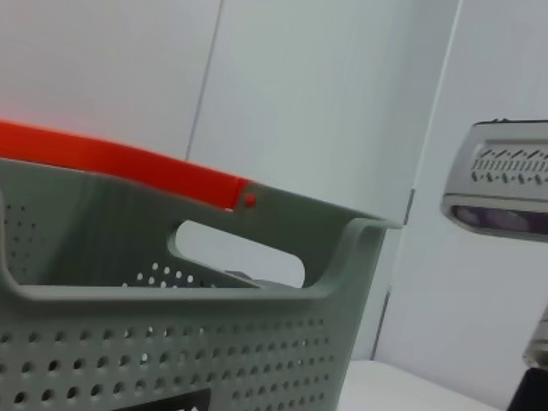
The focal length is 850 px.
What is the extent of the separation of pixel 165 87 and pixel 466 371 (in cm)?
50.2

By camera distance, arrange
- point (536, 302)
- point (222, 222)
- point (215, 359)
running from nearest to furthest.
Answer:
point (215, 359) < point (222, 222) < point (536, 302)

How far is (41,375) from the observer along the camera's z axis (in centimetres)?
28.4

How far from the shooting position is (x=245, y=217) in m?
0.547

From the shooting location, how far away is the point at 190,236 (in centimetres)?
74.2

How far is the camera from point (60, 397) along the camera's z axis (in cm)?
29.2

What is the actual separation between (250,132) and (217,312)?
0.407 m

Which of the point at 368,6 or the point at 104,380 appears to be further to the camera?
the point at 368,6

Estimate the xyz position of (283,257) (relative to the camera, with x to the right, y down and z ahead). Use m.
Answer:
(0.009, 0.053, 0.852)

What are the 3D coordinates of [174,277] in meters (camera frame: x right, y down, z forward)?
(-0.067, 0.049, 0.575)

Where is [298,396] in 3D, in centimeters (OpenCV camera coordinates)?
(1.2, 9.3, 41.7)

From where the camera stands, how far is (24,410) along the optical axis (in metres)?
0.283

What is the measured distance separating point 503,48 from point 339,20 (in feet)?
0.774

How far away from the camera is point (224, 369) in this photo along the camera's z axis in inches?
14.15

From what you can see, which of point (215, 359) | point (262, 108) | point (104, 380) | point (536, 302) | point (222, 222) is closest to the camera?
point (104, 380)

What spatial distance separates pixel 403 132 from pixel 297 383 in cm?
56.2

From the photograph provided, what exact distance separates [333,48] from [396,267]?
0.309 m

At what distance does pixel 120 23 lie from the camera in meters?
0.601

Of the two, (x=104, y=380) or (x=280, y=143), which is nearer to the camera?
(x=104, y=380)

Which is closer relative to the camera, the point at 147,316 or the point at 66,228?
the point at 147,316

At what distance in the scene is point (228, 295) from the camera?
1.114ft

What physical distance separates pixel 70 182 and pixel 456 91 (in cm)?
52.4

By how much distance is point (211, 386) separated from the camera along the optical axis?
355mm
